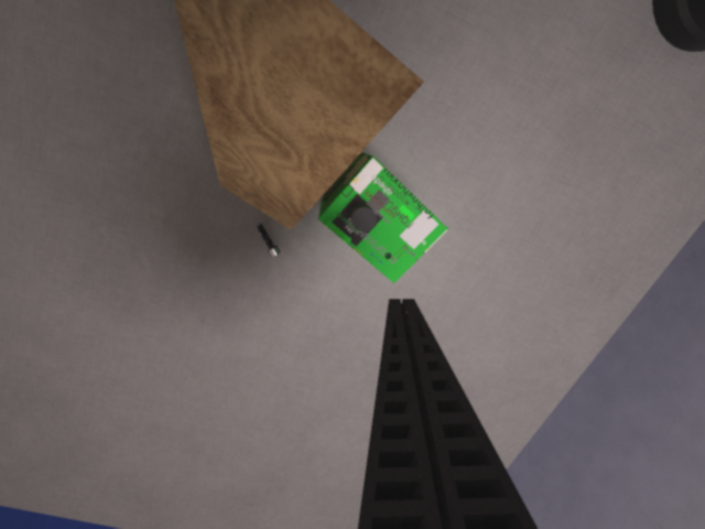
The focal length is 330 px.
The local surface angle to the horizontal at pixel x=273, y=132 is 62 degrees.
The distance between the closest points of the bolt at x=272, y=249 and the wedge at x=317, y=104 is 0.8 cm.
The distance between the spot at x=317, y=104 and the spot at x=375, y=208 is 10.1 cm.
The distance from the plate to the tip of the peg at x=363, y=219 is 1.1 cm.
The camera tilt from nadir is 21 degrees.
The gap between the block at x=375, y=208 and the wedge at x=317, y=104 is 0.7 cm.
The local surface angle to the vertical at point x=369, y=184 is 90 degrees.
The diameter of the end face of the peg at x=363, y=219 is 1.4 cm.
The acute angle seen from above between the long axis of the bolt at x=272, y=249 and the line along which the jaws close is 66 degrees.
